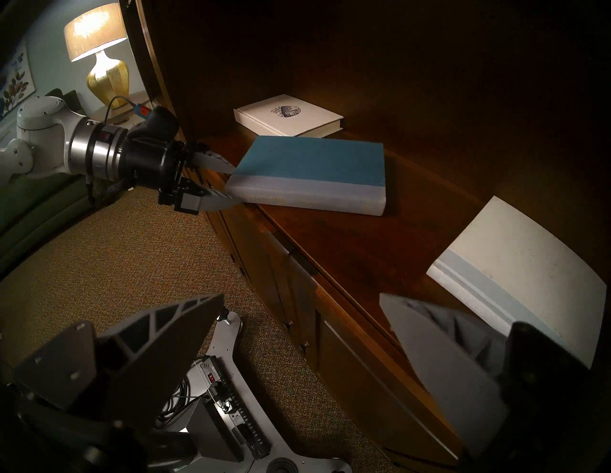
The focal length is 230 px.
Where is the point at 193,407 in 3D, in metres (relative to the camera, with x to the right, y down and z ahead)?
(-0.349, 0.559, 0.662)

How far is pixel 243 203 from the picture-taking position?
15.07 inches

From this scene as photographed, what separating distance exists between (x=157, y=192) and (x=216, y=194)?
173.8 centimetres

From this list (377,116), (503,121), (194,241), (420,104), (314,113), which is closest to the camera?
(503,121)

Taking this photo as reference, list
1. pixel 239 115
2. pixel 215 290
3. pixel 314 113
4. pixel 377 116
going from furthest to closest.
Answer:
pixel 215 290
pixel 239 115
pixel 314 113
pixel 377 116

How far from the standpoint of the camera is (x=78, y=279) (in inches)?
46.87

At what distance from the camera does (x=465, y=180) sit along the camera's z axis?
0.355m

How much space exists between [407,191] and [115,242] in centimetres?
172.9

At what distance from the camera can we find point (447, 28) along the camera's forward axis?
0.812 feet

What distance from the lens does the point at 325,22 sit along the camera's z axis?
15.59 inches

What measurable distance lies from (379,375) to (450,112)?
38.2 cm

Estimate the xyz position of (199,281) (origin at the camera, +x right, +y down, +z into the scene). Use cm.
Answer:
(-52.1, 24.3, 116.5)

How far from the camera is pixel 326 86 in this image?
495 millimetres

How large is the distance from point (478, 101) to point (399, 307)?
0.351m

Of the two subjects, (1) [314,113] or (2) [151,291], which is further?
(2) [151,291]

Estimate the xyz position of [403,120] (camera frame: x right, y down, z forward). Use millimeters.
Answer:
(183, -204, 392)

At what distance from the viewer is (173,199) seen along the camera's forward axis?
28.2 cm

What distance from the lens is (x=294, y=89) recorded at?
58.5 cm

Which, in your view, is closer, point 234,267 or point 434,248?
point 434,248

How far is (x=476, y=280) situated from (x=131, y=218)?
1.917 meters

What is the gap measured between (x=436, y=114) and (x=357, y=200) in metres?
0.199

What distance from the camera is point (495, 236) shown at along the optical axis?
271 mm

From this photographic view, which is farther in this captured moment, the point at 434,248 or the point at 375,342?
the point at 434,248
